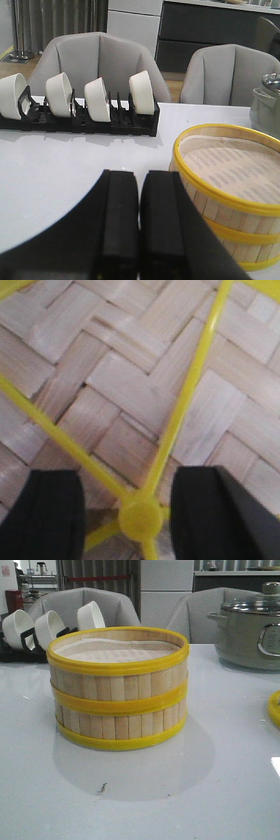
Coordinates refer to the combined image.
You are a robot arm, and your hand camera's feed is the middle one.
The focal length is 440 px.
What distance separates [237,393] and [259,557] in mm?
89

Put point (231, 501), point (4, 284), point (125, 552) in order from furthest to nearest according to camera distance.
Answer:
1. point (4, 284)
2. point (125, 552)
3. point (231, 501)

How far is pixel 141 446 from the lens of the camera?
15.2 cm

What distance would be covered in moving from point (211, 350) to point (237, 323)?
0.053 feet

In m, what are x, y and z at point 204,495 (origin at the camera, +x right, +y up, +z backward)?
(0.015, -0.017, -0.104)

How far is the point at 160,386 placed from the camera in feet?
0.52

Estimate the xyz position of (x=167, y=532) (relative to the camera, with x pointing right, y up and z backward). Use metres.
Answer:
(0.009, -0.037, -0.150)

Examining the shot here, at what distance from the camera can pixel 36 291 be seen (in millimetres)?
168

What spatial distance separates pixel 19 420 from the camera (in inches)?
6.15

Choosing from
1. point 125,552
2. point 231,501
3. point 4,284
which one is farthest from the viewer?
point 4,284

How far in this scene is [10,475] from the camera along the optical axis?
155mm

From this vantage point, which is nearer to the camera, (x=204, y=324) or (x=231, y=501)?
(x=231, y=501)

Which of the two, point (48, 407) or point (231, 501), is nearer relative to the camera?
point (231, 501)

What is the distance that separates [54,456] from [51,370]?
3.2cm

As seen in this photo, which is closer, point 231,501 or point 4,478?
point 231,501

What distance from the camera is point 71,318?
164 millimetres

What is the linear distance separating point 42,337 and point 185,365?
5.5cm

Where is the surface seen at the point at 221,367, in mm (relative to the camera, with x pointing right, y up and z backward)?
(30, 20, -162)

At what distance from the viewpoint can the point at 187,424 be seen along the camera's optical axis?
0.508ft

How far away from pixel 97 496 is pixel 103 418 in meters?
0.03

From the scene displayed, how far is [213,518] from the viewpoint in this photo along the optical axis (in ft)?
0.32

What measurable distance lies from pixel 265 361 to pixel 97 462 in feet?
0.24

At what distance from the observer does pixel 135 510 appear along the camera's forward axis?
0.451 feet
